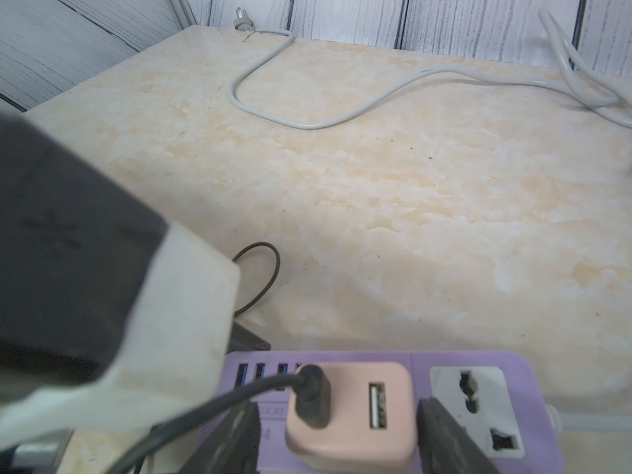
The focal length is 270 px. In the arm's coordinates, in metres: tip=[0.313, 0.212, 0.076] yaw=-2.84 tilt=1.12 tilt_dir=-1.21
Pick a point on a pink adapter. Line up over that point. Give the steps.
Pink adapter: pixel (352, 446)
Going straight down, the gripper lands at: (339, 397)
Offset right in the image ≈ 0.006 m
Offset up in the image ≈ -0.013 m
Image right, in the arm's axes = (cos(yaw), sin(yaw)) = (cos(-2.84), sin(-2.84)) = (-0.955, -0.297)
Image up, in the arm's axes = (-sin(yaw), cos(yaw)) = (0.297, -0.955)
Move = offset right × image right + offset up × image up = 0.006 × (-0.955, -0.297) + (-0.013) × (0.297, -0.955) = (-0.010, 0.011) m
New position = tip + move = (0.313, 0.212) + (-0.010, 0.011) = (0.303, 0.223) m
Distance to move = √((-0.010)² + 0.011²) = 0.015 m
Lined up to begin with (within 0.02 m)? 0.015 < 0.02, so yes
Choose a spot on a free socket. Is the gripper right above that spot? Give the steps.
Free socket: pixel (475, 404)
Going straight down, the gripper lands at: (339, 397)
Offset right in the image ≈ 0.052 m
Offset up in the image ≈ 0.002 m
Image right, in the arm's axes = (cos(yaw), sin(yaw)) = (cos(-2.84), sin(-2.84)) = (-0.955, -0.297)
Image up, in the arm's axes = (-sin(yaw), cos(yaw)) = (0.297, -0.955)
Move = offset right × image right + offset up × image up = 0.052 × (-0.955, -0.297) + 0.002 × (0.297, -0.955) = (-0.049, -0.017) m
New position = tip + move = (0.313, 0.212) + (-0.049, -0.017) = (0.264, 0.195) m
Distance to move = √((-0.049)² + (-0.017)²) = 0.052 m
Lined up (within 0.02 m)? 0.052 ≥ 0.02, so no
